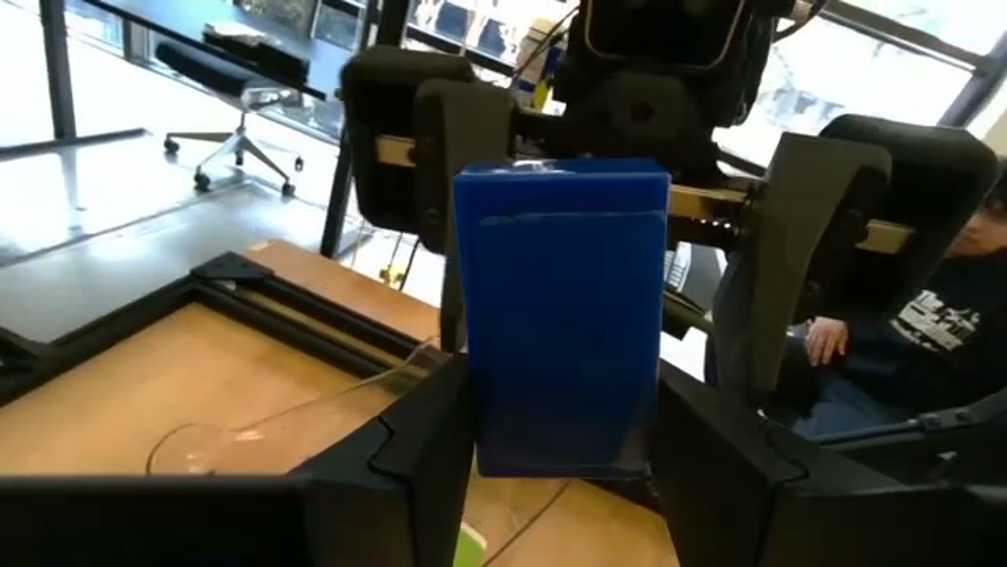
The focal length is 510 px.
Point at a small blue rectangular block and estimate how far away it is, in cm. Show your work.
Location: (560, 221)
Opposite edges: (466, 318), (660, 318)
Size in the image = 660 - 466 = 194 px
True size ~ 3.3 cm
Distance = focal length * true size / size in the image = 510 * 3.3 / 194 = 8.7 cm
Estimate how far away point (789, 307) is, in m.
0.110
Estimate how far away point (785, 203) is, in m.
0.129
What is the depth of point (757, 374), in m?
0.101
